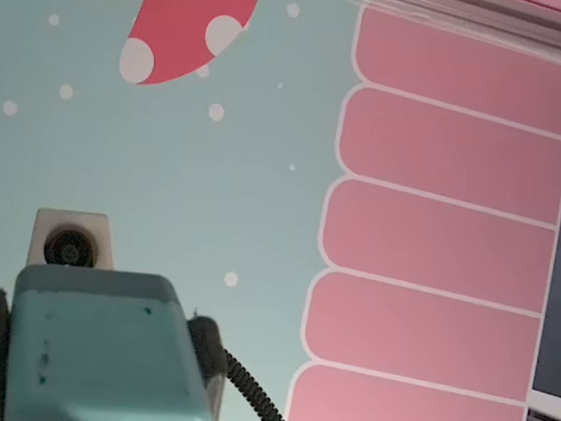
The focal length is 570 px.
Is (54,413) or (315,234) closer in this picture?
(54,413)

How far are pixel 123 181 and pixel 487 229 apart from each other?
1.478 ft

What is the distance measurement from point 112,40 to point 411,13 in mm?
359

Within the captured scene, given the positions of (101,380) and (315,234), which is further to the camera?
(315,234)

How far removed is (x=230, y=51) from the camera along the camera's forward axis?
684mm

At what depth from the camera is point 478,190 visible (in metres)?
0.810

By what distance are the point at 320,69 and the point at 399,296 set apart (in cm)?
26.9

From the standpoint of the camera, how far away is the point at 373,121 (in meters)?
0.755

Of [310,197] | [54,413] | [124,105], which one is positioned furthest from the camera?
[310,197]

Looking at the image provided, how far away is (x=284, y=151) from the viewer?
0.705 metres

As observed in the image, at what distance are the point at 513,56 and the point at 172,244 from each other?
476 mm

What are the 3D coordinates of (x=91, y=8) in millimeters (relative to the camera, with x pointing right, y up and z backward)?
(-209, 212, -617)

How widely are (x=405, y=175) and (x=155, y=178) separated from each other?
0.304 metres

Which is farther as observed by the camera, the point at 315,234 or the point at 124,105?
the point at 315,234

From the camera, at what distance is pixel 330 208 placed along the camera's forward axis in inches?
28.55

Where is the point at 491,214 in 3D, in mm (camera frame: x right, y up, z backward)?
(234, -9, -816)

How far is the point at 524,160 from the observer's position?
2.753 feet

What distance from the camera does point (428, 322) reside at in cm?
77.2

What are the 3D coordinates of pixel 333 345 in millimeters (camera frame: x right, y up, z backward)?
(54, -151, -718)

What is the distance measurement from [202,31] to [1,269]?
1.118 feet

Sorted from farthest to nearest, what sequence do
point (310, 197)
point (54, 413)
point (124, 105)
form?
point (310, 197) > point (124, 105) > point (54, 413)

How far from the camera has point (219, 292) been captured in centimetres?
66.1

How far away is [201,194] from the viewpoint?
2.161 feet
